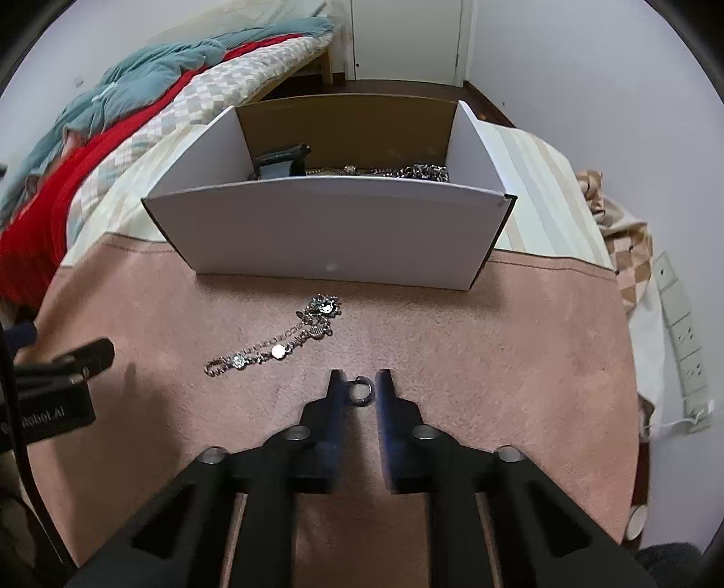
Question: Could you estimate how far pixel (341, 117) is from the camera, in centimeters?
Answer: 17.2

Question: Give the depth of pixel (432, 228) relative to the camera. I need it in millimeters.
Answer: 115

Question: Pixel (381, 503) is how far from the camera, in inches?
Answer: 4.0

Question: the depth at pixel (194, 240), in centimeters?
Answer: 13.4

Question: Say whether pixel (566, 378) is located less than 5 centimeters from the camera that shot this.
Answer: no

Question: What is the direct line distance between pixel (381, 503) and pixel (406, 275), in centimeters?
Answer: 11.4

